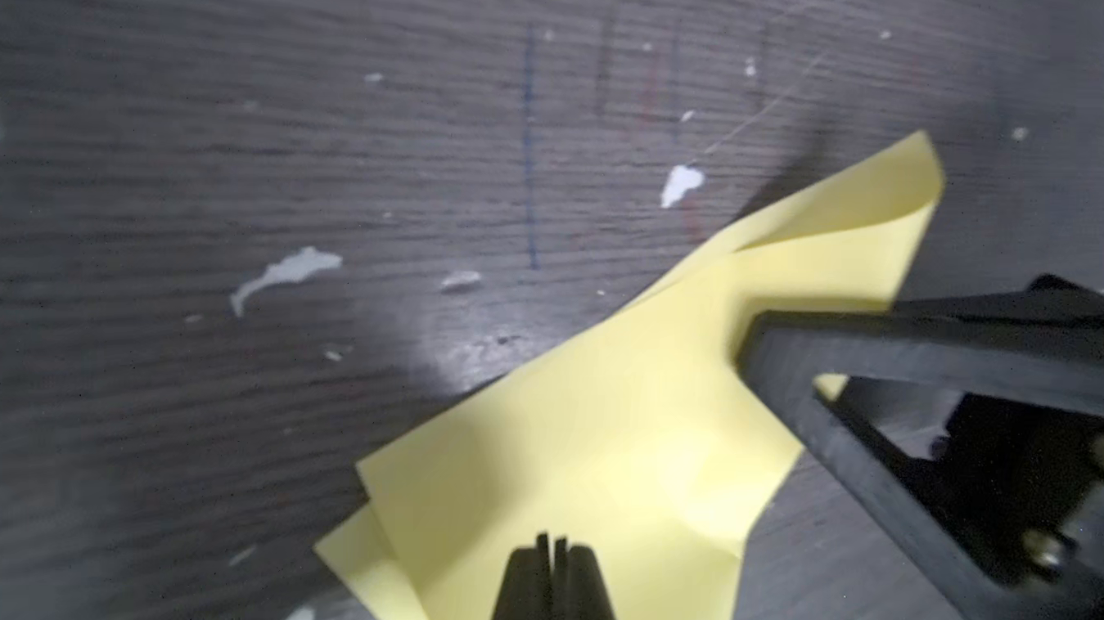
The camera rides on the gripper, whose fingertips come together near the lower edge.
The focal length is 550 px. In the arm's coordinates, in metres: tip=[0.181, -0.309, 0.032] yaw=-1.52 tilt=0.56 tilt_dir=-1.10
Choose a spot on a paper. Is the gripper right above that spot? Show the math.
Paper: at (591, 444)
Going straight down, the gripper lands at: (500, 524)
Gap right in the image: about 0.021 m
Gap up in the image: about 0.011 m
Image right, in the arm's axes = (cos(yaw), sin(yaw)) = (cos(-1.52), sin(-1.52)) = (0.051, -0.999)
Image up, in the arm's axes = (-sin(yaw), cos(yaw)) = (0.999, 0.051)
Move = gap right * image right + gap up * image up = 0.021 * (0.051, -0.999) + 0.011 * (0.999, 0.051) = (0.012, -0.020) m
Target = tip + move = (0.181, -0.309) + (0.012, -0.020) = (0.193, -0.329) m
Distance to move = sqrt(0.012^2 + (-0.020)^2) = 0.023 m
Lined up (within 0.02 m)? 0.023 >= 0.02, so no
